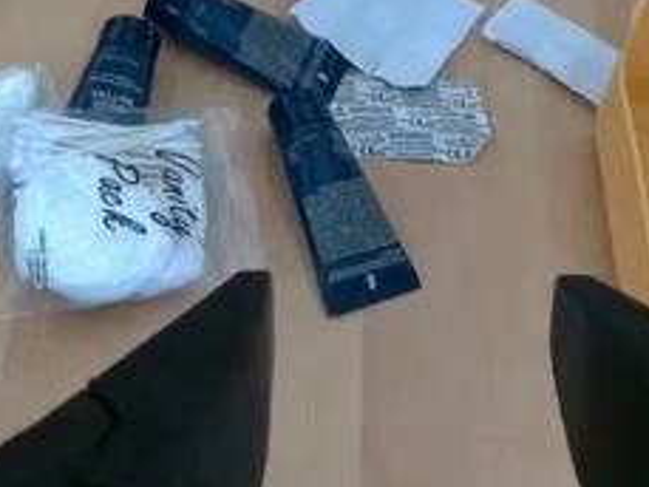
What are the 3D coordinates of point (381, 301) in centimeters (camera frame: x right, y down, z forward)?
(2.5, 2.4, 40.3)

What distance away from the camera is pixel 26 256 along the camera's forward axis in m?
0.354

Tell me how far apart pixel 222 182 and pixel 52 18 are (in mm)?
127

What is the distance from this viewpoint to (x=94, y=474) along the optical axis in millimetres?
63

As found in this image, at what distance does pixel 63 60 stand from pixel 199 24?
6.7cm

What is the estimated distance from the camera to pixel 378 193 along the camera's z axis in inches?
17.05

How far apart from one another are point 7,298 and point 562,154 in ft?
0.907

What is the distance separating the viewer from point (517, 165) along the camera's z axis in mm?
460

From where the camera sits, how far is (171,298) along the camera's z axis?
383mm

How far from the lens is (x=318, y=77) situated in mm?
457

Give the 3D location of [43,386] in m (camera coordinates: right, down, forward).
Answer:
(-0.106, 0.053, 0.355)

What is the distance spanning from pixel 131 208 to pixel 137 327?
0.048m

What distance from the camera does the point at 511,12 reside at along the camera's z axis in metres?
0.516

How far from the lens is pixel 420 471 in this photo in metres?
0.368

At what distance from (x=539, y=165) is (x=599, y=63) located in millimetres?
88

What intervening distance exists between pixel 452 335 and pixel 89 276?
154mm

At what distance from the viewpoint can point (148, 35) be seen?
1.399 feet

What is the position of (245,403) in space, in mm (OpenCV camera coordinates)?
(-7, 15, 88)
